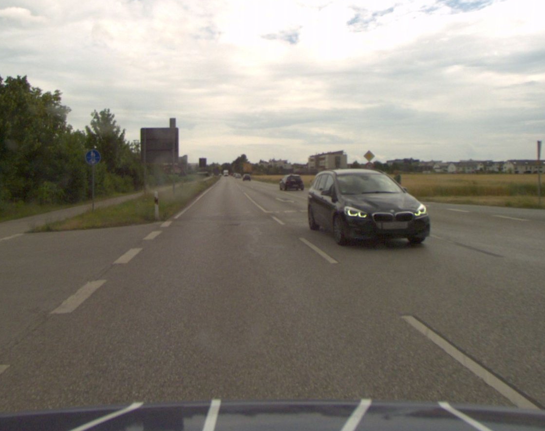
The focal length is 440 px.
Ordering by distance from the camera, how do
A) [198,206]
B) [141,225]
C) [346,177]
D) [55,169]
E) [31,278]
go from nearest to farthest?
[31,278] → [346,177] → [141,225] → [198,206] → [55,169]

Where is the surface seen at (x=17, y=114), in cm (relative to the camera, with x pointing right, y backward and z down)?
(-1202, -1906, -468)

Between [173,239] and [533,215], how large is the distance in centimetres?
1282

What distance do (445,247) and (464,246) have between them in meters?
0.52

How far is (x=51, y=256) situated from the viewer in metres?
9.21

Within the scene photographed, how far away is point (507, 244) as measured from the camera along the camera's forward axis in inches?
409

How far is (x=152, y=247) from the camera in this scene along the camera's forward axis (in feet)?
33.9

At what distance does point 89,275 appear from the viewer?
7486 millimetres

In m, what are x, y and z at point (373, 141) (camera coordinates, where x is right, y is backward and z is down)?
(6.87, -32.25, -5.32)

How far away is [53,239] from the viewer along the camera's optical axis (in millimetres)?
11524

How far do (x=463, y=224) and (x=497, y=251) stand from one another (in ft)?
14.4

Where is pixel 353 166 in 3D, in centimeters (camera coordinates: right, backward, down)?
(556, -3278, -365)

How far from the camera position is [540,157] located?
2012 cm

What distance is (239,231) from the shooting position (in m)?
13.0

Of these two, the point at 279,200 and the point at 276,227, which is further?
the point at 279,200

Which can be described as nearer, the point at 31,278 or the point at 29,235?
the point at 31,278

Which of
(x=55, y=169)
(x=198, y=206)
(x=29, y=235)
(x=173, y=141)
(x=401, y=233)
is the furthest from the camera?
(x=173, y=141)

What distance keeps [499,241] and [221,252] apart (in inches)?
249

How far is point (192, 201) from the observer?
27.1m

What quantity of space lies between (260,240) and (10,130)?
13146mm

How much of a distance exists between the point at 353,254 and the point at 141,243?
525cm

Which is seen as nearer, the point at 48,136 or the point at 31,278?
the point at 31,278

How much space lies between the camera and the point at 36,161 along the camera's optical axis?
85.2 ft
